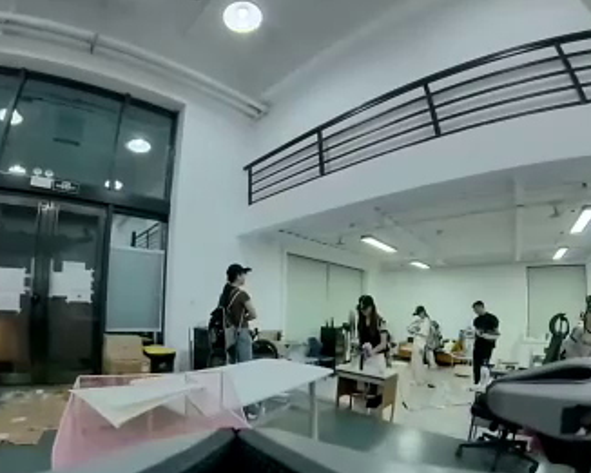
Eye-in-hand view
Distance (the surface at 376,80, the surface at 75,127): 13.6 ft
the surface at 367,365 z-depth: 9.6 ft
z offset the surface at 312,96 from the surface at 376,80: 2.5 ft
